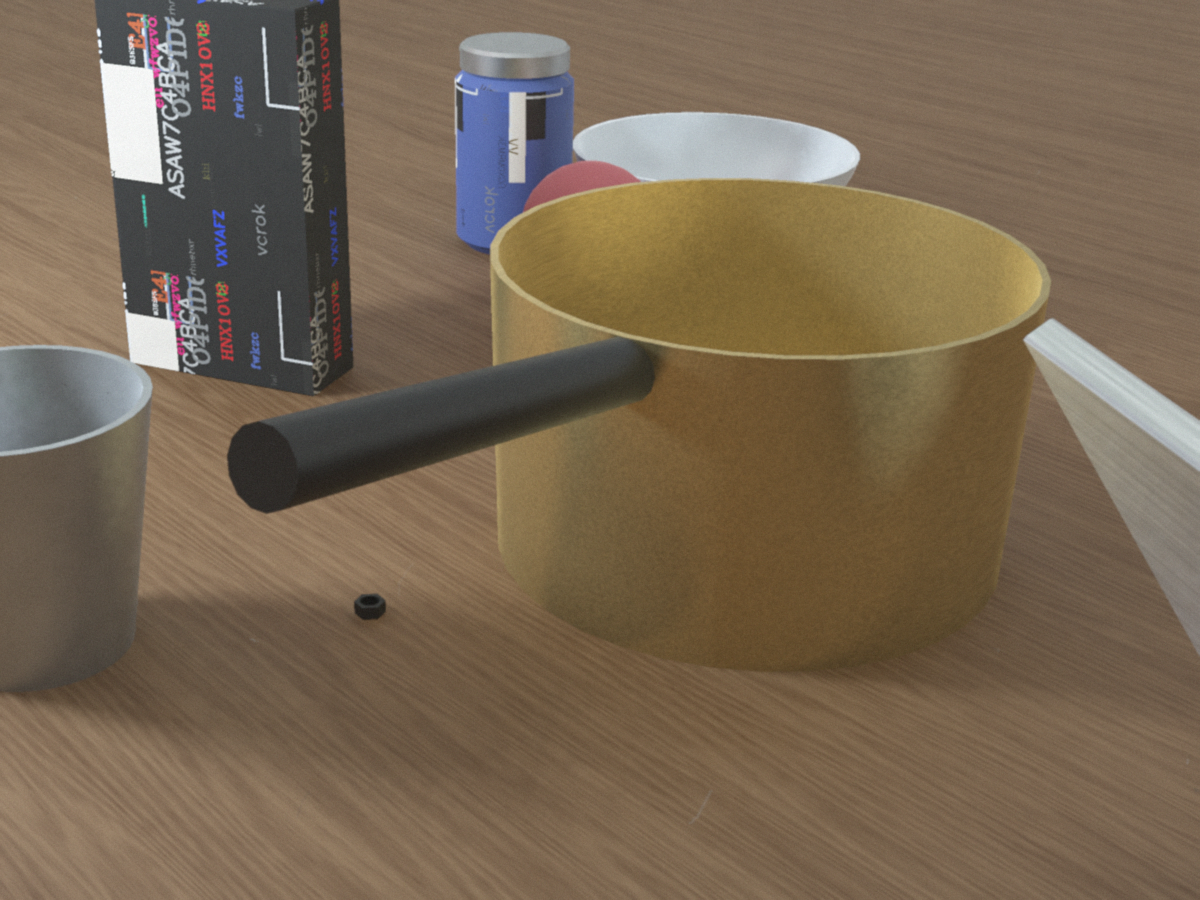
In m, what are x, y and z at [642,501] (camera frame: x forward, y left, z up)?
(0.545, -0.014, -0.017)

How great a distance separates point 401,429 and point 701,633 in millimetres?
180

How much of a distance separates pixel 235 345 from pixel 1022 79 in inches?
34.21

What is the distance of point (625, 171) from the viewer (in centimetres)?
85.7

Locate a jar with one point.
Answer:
(508, 127)

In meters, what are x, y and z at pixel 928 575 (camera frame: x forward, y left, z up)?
(0.563, -0.111, -0.043)

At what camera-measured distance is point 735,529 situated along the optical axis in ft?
1.77

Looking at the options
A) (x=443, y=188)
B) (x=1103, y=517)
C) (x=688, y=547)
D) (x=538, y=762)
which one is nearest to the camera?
(x=538, y=762)

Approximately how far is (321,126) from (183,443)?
0.15 meters

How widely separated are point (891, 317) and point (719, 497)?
0.618 ft

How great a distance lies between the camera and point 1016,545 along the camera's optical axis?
0.65 m

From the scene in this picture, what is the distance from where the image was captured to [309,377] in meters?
0.76

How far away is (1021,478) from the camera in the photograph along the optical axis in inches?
27.69

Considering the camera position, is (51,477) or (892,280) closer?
(51,477)

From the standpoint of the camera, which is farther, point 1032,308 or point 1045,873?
point 1032,308

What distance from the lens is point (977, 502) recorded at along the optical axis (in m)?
0.57

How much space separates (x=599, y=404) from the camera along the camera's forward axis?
498 millimetres

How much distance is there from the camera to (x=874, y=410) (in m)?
0.52
